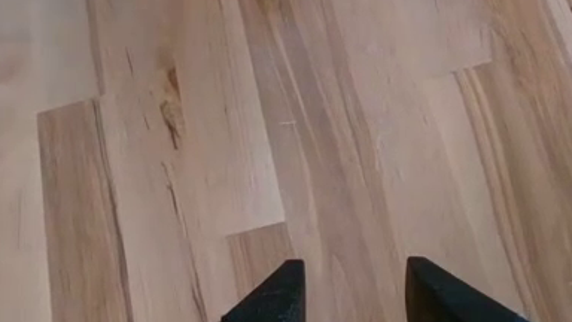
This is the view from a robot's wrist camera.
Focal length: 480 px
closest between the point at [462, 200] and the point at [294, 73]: the point at [462, 200]
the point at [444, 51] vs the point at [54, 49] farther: the point at [54, 49]
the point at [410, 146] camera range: 249 mm
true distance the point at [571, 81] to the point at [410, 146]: 90 mm
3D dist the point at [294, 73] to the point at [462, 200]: 114 mm
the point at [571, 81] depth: 246 mm
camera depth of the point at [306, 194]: 251 mm
